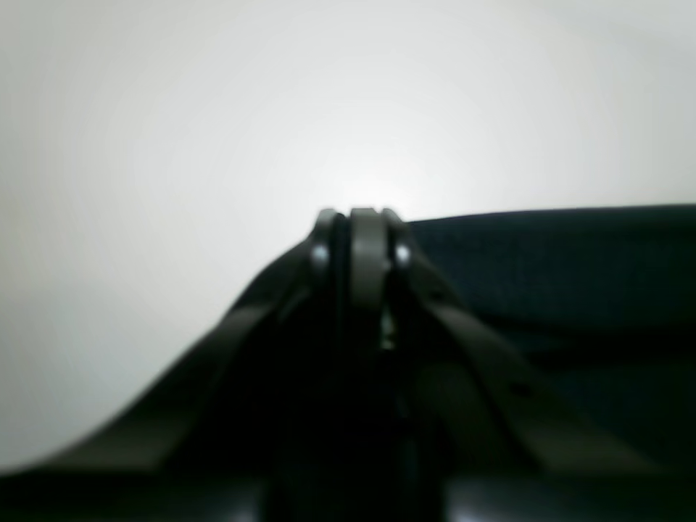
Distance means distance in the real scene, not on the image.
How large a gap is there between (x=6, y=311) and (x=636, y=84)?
0.313 meters

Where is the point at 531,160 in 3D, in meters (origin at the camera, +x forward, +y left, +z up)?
(0.182, -0.085, 0.047)

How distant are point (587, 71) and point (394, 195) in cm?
11.9

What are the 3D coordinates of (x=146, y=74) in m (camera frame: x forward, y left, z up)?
(0.211, 0.107, 0.099)

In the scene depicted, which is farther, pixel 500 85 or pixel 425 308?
pixel 500 85

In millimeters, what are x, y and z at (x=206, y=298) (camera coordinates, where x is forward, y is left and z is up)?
(170, 61, -16)

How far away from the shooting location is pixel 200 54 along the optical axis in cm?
21.3

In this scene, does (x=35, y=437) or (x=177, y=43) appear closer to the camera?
(x=35, y=437)

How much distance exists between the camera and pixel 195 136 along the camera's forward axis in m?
0.197

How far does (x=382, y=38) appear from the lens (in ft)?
0.684

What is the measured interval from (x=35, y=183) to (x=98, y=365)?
101mm

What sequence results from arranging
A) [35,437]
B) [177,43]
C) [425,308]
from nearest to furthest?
1. [425,308]
2. [35,437]
3. [177,43]

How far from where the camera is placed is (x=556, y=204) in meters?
0.175

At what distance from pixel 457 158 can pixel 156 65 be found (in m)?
0.166

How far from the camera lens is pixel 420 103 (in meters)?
0.195

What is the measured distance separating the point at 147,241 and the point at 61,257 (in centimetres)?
4.0

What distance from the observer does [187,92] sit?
0.206 metres

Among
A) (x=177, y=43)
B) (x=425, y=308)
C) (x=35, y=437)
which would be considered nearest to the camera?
(x=425, y=308)

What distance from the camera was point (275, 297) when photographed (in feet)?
0.285

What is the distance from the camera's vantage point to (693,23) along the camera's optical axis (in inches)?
7.89

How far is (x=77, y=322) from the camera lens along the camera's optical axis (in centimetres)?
17.0

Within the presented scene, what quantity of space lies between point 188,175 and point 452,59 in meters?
0.145
